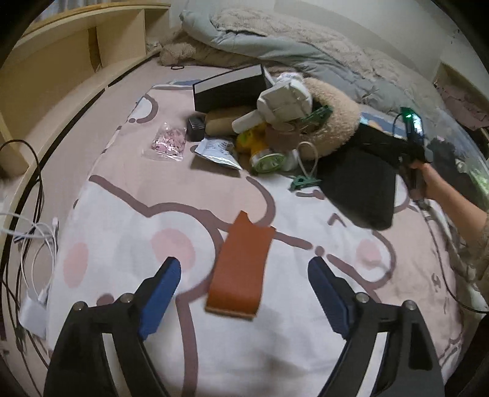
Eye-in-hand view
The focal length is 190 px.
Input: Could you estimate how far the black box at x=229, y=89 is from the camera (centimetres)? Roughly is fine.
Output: 22 cm
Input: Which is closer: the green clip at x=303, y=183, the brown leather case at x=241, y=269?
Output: The brown leather case
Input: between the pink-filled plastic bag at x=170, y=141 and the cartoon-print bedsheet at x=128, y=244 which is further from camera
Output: The pink-filled plastic bag
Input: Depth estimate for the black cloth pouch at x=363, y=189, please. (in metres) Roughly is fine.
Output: 0.22 m
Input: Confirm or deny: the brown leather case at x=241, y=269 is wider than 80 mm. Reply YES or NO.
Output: NO
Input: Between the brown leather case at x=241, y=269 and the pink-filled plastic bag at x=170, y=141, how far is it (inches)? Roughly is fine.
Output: 8 in
